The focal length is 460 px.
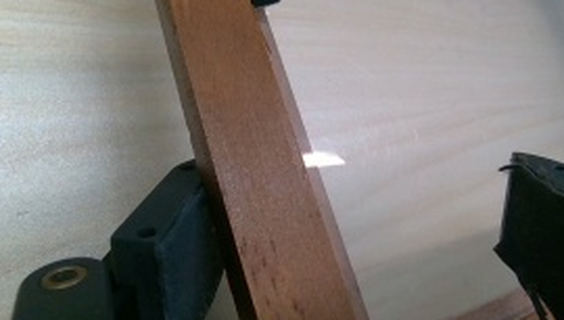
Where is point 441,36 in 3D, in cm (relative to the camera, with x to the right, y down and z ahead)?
(7.2, -5.6, 19.9)

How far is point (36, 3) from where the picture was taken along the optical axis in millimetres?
124

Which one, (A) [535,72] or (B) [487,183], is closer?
(B) [487,183]

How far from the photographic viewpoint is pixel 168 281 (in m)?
0.07

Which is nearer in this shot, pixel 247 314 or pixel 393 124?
pixel 247 314

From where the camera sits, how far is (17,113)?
112mm

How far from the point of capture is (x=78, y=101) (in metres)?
0.12

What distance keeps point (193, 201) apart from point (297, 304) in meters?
0.02

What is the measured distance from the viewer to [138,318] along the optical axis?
0.07 m

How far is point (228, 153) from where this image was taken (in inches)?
3.15

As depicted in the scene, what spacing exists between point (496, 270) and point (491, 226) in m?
0.02

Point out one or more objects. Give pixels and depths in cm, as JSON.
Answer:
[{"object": "rail", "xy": [247, 216], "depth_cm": 7.7}]

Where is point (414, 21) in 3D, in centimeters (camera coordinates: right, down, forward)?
(5.8, -6.1, 19.4)

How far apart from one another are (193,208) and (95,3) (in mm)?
84

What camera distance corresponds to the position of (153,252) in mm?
66

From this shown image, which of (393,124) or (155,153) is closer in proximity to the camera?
(155,153)

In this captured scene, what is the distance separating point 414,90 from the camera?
17.7 centimetres

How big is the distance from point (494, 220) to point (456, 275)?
3.4 cm
